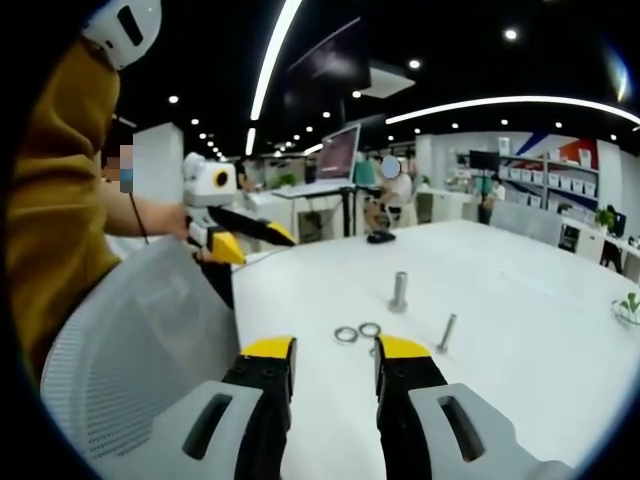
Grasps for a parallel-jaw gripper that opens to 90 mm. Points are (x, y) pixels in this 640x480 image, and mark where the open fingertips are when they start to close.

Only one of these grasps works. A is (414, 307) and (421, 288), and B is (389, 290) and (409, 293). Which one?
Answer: B

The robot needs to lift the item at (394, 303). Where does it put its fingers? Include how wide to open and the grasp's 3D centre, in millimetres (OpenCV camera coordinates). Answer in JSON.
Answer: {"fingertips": [[390, 283], [409, 299]], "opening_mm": 55, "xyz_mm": [115, 75, 321]}

